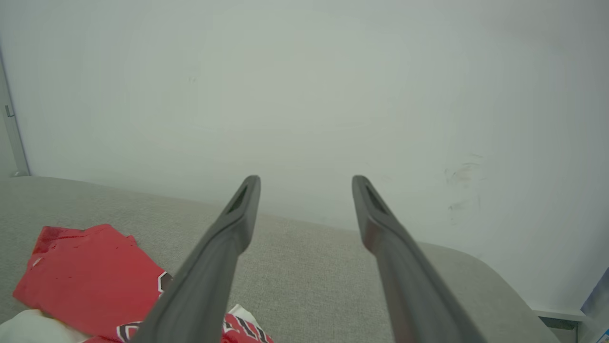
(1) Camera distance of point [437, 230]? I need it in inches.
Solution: Roughly 25.7 inches.
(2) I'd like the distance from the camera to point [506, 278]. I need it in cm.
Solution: Maybe 67.5 centimetres.
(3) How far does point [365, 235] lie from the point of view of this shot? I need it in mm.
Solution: I'd estimate 86 millimetres.
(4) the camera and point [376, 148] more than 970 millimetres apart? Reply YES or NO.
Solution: NO
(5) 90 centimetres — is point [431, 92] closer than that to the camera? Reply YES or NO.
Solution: YES
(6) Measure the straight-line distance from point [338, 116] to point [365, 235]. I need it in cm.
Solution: ~53.7 centimetres
